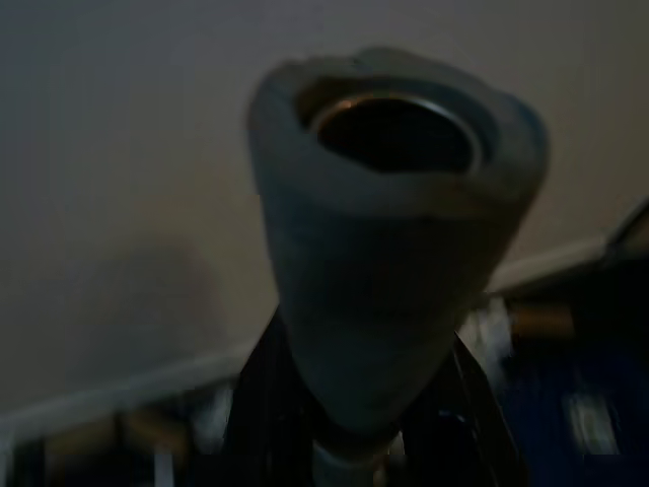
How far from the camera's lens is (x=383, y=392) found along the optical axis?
65 mm

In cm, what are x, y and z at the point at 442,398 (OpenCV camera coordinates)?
(1.8, 2.5, 6.6)

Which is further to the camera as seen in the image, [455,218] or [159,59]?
[159,59]

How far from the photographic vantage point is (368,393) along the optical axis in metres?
0.065

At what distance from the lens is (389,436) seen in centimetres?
7.9

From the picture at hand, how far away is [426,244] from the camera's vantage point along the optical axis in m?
0.054

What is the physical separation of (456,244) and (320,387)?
0.032 metres

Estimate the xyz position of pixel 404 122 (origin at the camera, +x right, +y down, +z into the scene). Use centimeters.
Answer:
(1.2, -1.9, 6.6)

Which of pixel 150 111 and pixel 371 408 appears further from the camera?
pixel 150 111

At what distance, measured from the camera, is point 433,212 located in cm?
5.2

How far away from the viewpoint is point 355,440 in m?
0.076

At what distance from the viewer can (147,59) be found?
0.257m

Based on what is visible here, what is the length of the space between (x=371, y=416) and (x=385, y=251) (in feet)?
0.105

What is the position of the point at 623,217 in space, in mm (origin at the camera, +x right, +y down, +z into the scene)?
(452, -41, 631)

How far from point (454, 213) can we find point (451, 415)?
0.033 meters

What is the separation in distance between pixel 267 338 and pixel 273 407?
15 millimetres

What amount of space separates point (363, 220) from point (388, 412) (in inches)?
1.46

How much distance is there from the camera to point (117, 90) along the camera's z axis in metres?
0.267

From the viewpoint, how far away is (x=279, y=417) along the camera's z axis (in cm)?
6.2

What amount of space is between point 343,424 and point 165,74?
10.45 inches
